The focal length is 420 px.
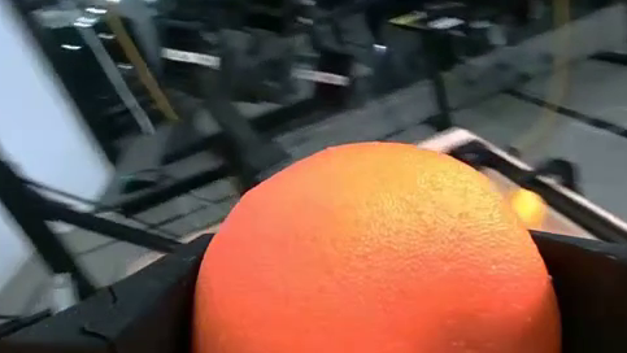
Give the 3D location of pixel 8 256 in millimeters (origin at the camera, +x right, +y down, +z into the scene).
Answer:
(-2252, 590, 3115)

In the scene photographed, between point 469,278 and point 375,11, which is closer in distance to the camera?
point 469,278

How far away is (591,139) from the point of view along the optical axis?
7.230ft

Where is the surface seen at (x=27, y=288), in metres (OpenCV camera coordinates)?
(-1.986, 0.781, 2.933)

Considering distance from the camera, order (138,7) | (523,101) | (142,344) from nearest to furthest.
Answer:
(142,344), (523,101), (138,7)

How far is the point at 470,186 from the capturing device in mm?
82

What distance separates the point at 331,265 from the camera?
7.2 centimetres

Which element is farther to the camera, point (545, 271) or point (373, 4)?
point (373, 4)

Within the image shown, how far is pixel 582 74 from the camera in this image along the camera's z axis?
2941 mm

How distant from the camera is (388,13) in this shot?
3623mm

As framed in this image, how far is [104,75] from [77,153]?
0.69m

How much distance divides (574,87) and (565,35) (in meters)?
1.22

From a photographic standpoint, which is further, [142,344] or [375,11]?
[375,11]

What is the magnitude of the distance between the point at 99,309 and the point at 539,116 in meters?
2.98

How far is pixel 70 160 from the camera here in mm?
3432

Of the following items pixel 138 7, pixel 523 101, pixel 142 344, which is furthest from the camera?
pixel 138 7

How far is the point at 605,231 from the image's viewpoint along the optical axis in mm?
498

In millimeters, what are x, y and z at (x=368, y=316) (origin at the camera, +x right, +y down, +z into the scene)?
(9, 23, 70)

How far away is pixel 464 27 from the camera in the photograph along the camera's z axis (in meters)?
2.23

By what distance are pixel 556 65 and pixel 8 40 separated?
417.1cm

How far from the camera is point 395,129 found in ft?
10.40

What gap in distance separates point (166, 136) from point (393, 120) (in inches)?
89.23

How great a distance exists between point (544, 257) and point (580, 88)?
10.627 ft
